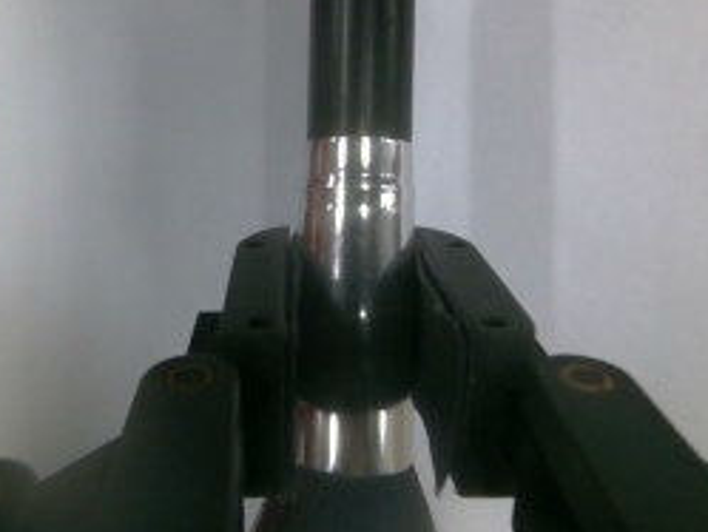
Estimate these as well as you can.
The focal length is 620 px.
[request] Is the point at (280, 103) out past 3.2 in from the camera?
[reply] yes
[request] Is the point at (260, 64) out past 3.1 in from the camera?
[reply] yes
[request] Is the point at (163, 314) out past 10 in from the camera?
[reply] no
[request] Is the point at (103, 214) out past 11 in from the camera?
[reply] no
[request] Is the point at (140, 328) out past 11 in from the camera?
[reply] no
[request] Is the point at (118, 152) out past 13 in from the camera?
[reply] no
